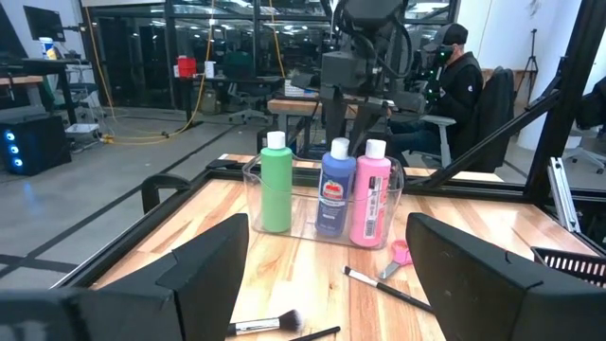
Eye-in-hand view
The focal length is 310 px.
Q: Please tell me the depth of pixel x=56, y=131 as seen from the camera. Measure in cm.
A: approx. 295.7cm
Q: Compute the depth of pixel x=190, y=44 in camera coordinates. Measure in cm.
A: approx. 445.1cm
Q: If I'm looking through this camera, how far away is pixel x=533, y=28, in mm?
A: approx. 3803mm
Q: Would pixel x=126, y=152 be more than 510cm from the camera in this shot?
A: no
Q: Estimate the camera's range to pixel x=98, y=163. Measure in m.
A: approx. 3.099m
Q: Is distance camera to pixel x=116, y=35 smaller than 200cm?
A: no
